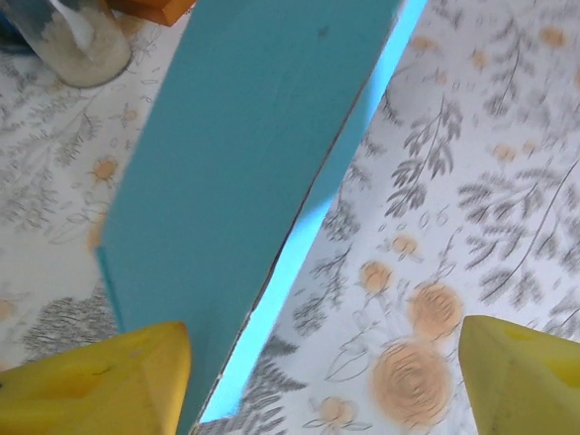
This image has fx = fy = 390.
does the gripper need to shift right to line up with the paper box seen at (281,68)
No.
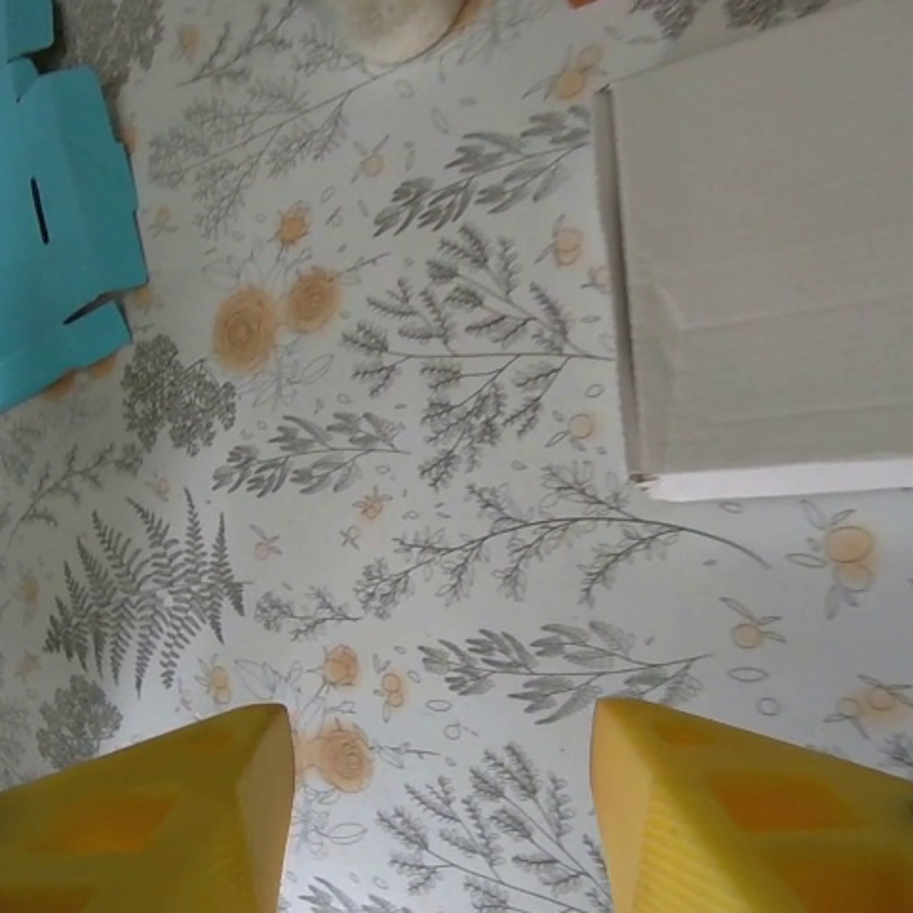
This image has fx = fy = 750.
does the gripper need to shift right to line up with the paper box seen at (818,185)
Yes.
